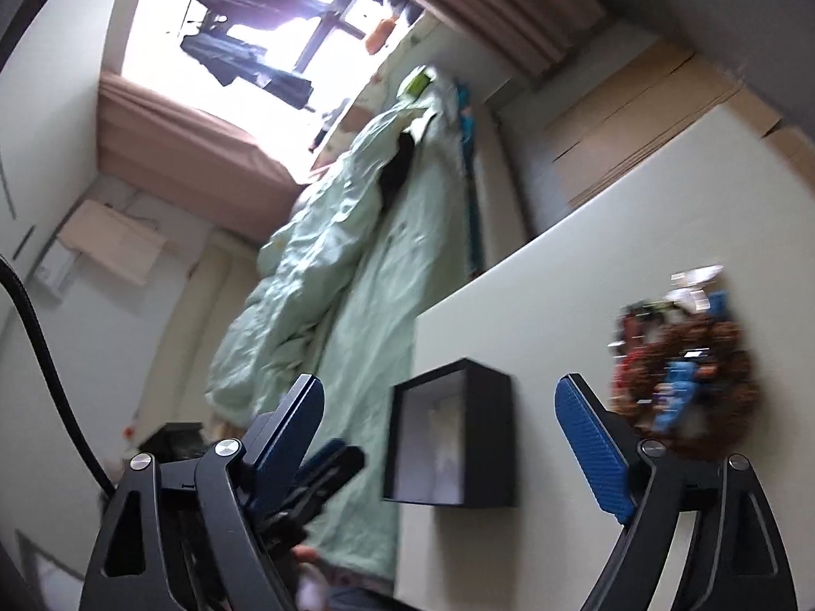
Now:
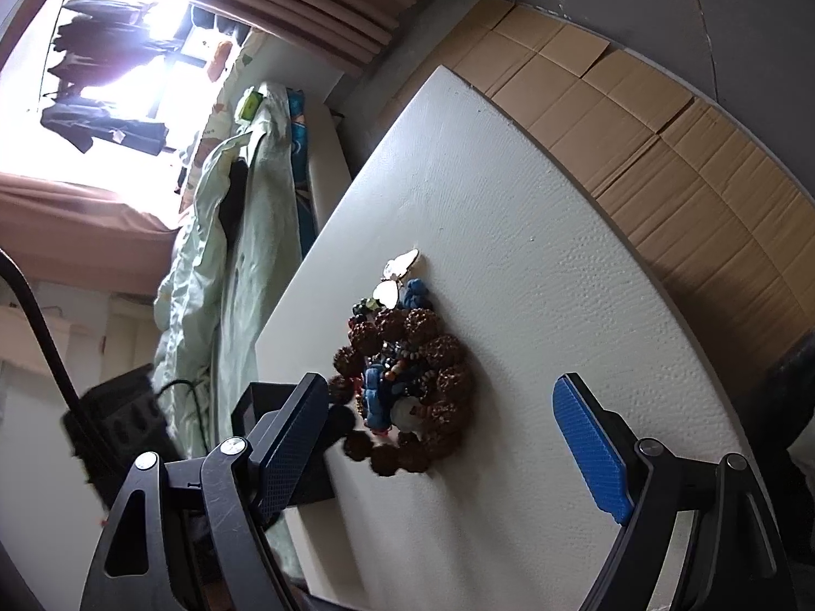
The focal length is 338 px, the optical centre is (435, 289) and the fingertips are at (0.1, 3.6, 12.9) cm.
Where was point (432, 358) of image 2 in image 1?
[735, 371]
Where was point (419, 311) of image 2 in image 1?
[729, 324]
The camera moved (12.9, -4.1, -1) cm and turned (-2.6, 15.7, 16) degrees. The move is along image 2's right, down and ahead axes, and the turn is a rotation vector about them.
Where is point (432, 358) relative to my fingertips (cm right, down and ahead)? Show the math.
Match in image 1: (735, 371)
Lens distortion: too large to triangulate
Depth by eye ≈ 16.6 cm
Right of the camera = (x − centre x) × depth ÷ focal length = (432 − 435) × 16.6 ÷ 338 = -0.1 cm
Down from the camera = (y − centre y) × depth ÷ focal length = (358 − 289) × 16.6 ÷ 338 = 3.4 cm
From the fingertips = (right, down, depth) − fingertips = (-0.1, 3.4, 16.6) − (0.1, 3.6, 12.9) = (-0.2, -0.2, 3.7) cm
If I closed now, would that point be between the fingertips? no
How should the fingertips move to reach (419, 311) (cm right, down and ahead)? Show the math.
Match in image 1: (729, 324)
Lens distortion: too large to triangulate
Depth by eye ≈ 18.1 cm
Right of the camera = (x − centre x) × depth ÷ focal length = (419 − 435) × 18.1 ÷ 338 = -0.9 cm
Down from the camera = (y − centre y) × depth ÷ focal length = (311 − 289) × 18.1 ÷ 338 = 1.2 cm
From the fingertips = (right, down, depth) − fingertips = (-0.9, 1.2, 18.1) − (0.1, 3.6, 12.9) = (-1.0, -2.4, 5.2) cm
If I closed now, would that point be between the fingertips? no
